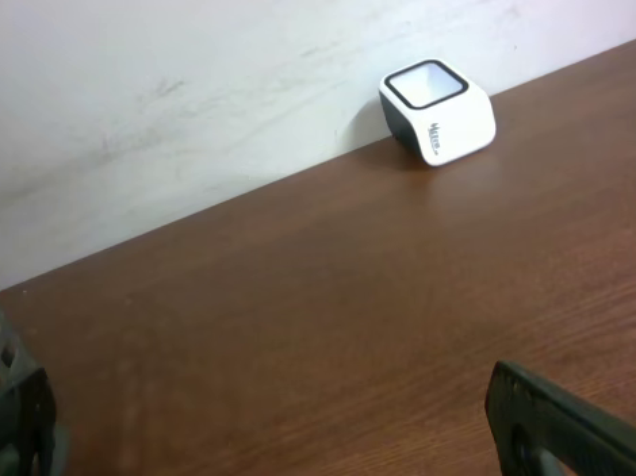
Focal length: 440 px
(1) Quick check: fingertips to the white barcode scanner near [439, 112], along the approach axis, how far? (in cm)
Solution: About 41.2 cm.
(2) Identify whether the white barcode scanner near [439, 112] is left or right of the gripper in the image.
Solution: Right.
